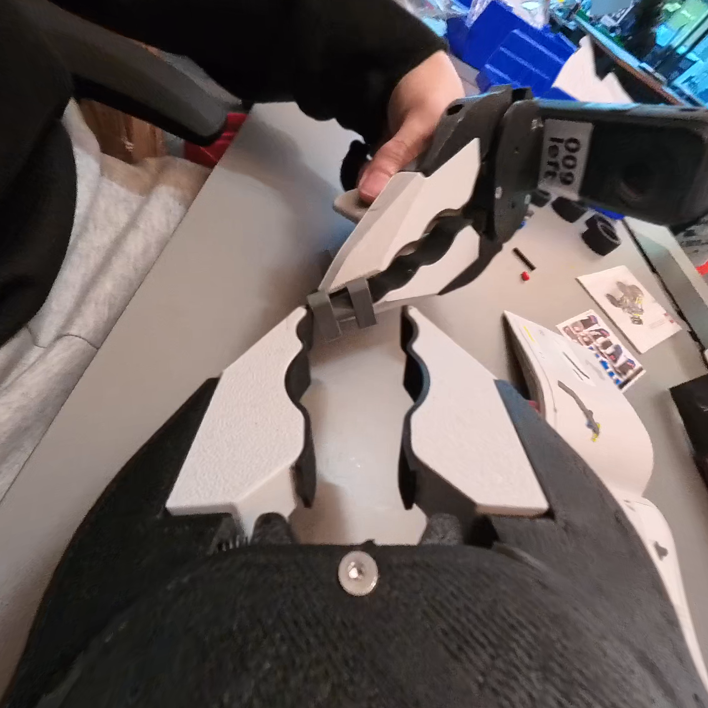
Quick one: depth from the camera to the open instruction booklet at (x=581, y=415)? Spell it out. two hundred thirty-two millimetres
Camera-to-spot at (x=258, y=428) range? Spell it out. seventy-nine millimetres
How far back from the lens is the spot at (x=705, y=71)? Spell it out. four thousand eleven millimetres
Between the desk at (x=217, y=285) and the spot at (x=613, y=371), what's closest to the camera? the desk at (x=217, y=285)
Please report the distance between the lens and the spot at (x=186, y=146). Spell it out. five hundred forty-nine millimetres
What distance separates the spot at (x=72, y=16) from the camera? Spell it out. two hundred seventy-eight millimetres
